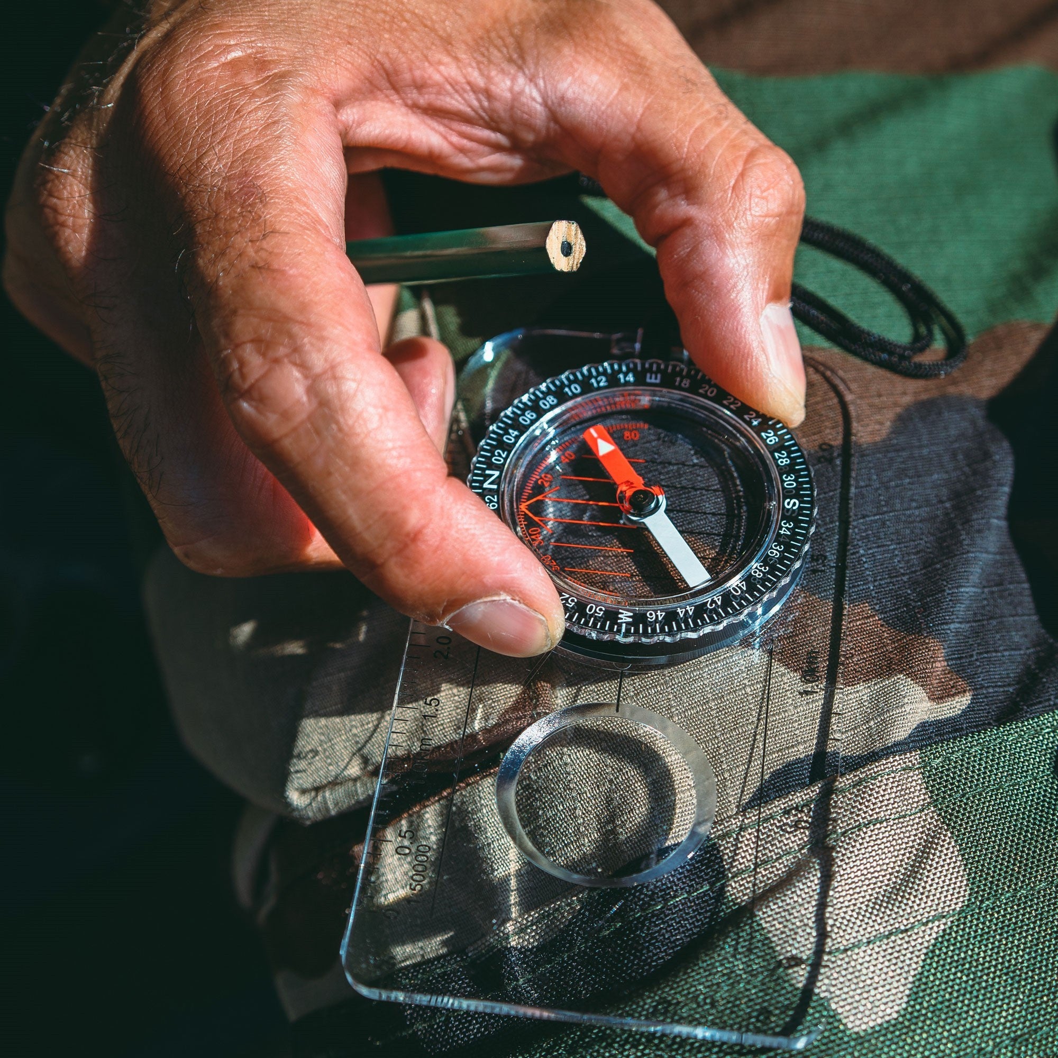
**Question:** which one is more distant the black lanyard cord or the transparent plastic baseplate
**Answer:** the black lanyard cord

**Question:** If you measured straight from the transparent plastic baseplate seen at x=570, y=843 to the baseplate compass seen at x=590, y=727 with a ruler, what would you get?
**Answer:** about 0.016 m

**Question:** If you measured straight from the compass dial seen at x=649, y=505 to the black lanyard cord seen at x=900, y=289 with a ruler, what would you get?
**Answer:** about 0.066 m

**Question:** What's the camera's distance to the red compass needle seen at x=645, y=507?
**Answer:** about 0.182 m

